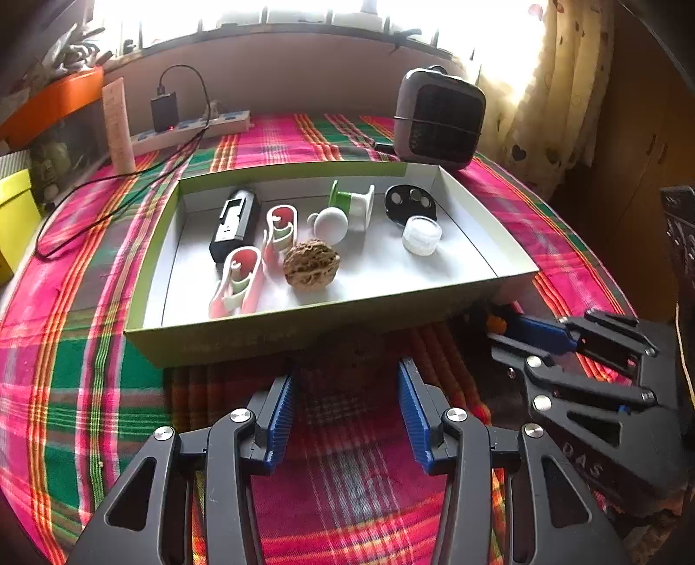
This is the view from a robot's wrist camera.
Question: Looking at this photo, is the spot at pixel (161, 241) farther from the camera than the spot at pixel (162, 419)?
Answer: Yes.

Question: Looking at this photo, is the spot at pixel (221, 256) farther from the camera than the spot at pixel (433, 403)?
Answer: Yes.

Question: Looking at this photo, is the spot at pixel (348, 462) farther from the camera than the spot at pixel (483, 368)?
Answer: No.

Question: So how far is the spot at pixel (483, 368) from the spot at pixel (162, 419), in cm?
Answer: About 17.5 cm.

